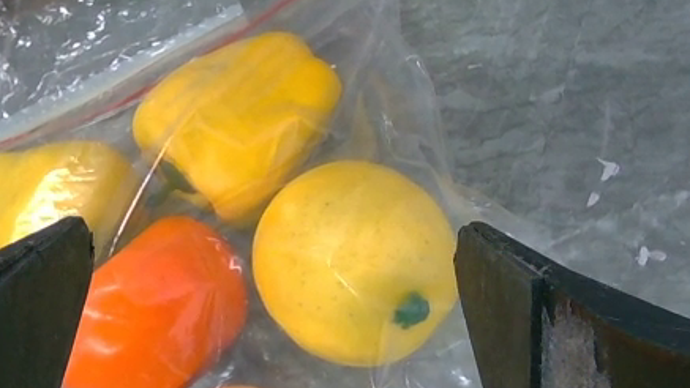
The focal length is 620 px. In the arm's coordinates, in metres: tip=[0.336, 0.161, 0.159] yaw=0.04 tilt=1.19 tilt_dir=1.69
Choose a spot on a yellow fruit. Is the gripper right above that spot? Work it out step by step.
Yellow fruit: pixel (356, 245)
Where the gripper would land: (326, 264)
Error right in the image: about 0.010 m
Error up in the image: about 0.007 m
Image right, in the arm's axes = (cos(yaw), sin(yaw)) = (cos(0.04), sin(0.04)) = (0.999, 0.040)
Image up, in the arm's axes = (-sin(yaw), cos(yaw)) = (-0.040, 0.999)
Move = error right * image right + error up * image up = 0.010 * (0.999, 0.040) + 0.007 * (-0.040, 0.999) = (0.010, 0.007) m
Target = tip + move = (0.336, 0.161) + (0.010, 0.007) = (0.346, 0.168) m
Length of the move = sqrt(0.010^2 + 0.007^2) = 0.012 m
Lined up (within 0.02 m)? 0.012 < 0.02, so yes
